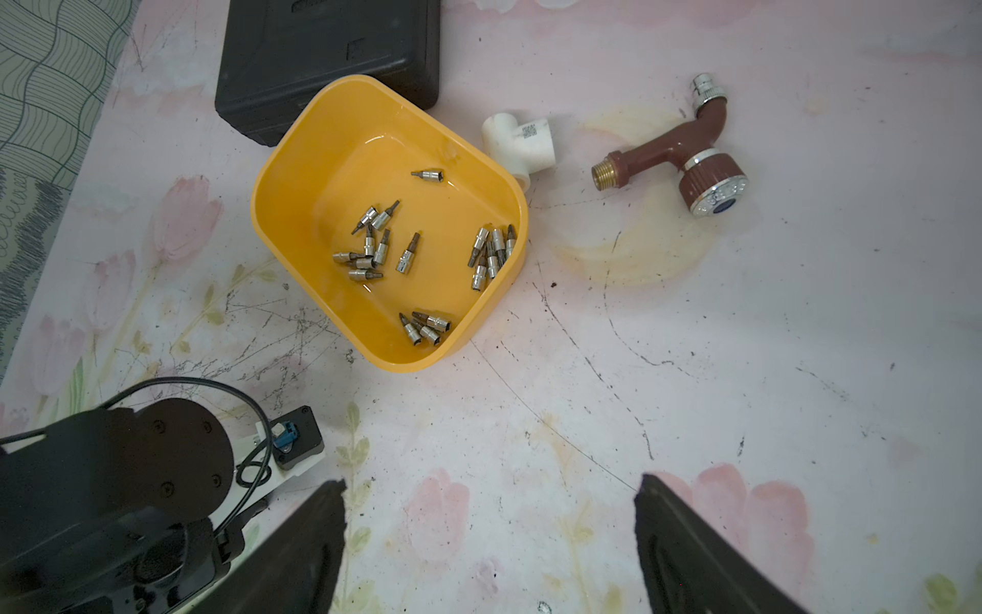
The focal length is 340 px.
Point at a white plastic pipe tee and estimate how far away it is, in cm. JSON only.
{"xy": [516, 146], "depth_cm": 28.3}
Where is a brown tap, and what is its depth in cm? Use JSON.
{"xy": [714, 180], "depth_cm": 23.6}
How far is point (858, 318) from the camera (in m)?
0.231
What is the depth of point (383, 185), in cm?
35.1
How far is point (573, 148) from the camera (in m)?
0.308
